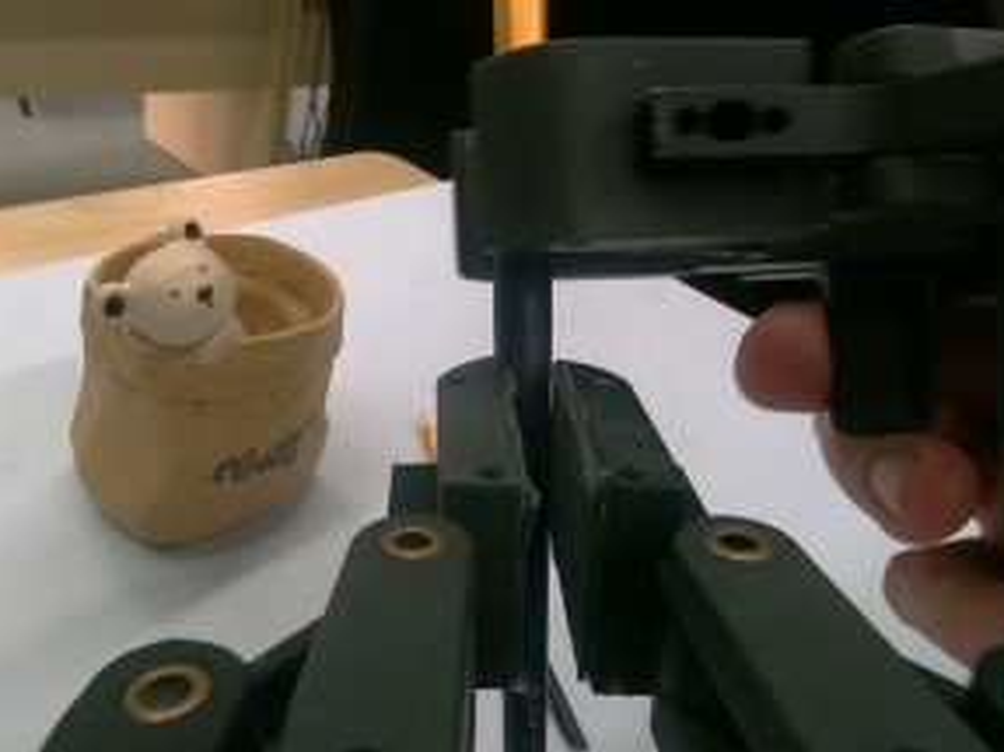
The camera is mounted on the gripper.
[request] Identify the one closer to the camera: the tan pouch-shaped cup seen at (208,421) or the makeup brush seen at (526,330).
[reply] The makeup brush is closer.
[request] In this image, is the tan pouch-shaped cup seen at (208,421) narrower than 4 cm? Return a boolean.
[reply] false
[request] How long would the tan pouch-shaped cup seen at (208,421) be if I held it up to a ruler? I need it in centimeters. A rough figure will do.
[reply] It comes to about 10 cm.
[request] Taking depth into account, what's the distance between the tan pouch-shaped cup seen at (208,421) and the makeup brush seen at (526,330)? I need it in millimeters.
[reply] I'd say 149 mm.
